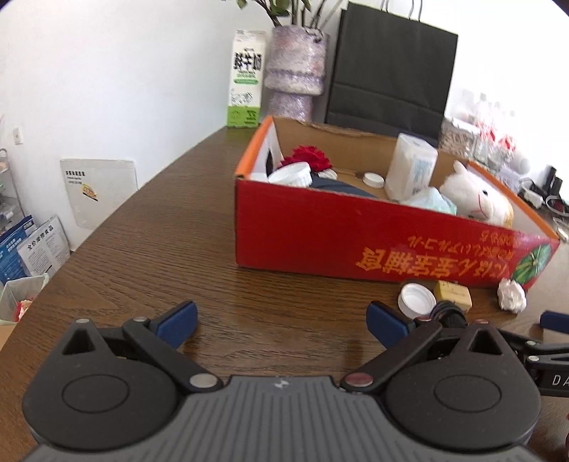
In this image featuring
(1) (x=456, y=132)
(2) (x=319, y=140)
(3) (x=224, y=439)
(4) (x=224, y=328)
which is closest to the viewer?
(3) (x=224, y=439)

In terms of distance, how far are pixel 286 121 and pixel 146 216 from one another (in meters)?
0.221

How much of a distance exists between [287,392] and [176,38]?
0.793m

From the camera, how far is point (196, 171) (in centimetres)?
33.9

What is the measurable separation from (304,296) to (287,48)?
0.490 m

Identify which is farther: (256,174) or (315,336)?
(256,174)

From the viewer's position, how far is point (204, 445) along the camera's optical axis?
37 millimetres

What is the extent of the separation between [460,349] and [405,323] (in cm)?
3.5

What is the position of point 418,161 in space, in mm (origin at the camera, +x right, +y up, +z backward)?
(158, 89, -270)

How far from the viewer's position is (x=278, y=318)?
16.4 cm

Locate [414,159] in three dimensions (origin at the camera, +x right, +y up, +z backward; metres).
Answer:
(0.152, 0.091, -0.272)

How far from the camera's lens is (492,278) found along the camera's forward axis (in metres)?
0.191

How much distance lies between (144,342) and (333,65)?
0.576 metres

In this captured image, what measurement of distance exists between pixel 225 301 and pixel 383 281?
12.2 centimetres

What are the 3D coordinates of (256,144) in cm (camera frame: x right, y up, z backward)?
(-2.2, 7.7, -21.2)

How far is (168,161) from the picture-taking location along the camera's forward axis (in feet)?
2.434

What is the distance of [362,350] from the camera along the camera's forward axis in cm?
14.8

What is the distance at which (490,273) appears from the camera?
0.187 meters

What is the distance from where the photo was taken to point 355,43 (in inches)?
16.61

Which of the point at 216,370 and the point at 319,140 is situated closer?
the point at 216,370

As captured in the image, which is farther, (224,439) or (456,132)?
(456,132)

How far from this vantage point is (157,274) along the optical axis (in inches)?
7.14

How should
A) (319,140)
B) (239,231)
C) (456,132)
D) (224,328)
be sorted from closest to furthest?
(224,328), (239,231), (319,140), (456,132)
